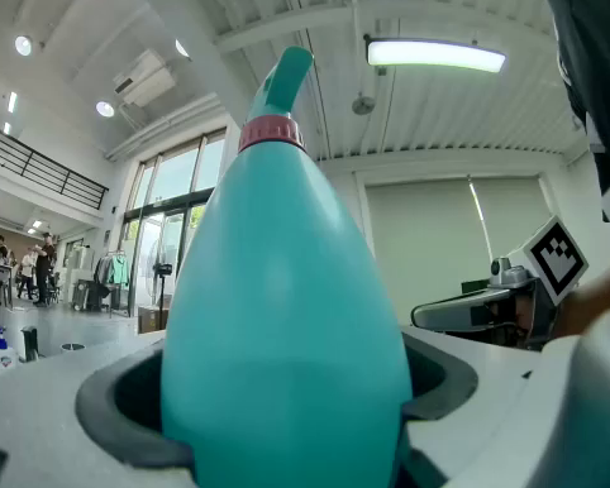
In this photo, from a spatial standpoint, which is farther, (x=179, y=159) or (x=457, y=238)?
(x=179, y=159)

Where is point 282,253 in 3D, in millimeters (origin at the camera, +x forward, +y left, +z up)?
(48, 6, -2)

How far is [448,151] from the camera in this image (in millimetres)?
2263

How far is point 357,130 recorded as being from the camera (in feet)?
6.893

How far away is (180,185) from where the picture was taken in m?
3.731

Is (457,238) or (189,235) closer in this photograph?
(457,238)

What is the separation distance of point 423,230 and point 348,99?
1.888 metres

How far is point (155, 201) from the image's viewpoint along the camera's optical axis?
3.689m

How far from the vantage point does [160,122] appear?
3.445m

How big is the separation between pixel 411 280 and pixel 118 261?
5.590 m

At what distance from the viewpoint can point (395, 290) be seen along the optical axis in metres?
2.351

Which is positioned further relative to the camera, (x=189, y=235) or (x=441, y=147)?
(x=189, y=235)

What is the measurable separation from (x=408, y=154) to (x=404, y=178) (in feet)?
1.188

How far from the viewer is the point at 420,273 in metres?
2.326

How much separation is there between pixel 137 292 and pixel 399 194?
5581 millimetres

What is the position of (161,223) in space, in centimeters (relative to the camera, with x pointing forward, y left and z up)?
(366.8, 327.0, 46.6)

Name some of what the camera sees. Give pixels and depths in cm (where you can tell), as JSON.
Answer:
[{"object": "teal spray bottle", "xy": [282, 345], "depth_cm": 4.0}, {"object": "pink collar", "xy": [270, 133]}]

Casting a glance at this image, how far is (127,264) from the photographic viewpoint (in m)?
3.379
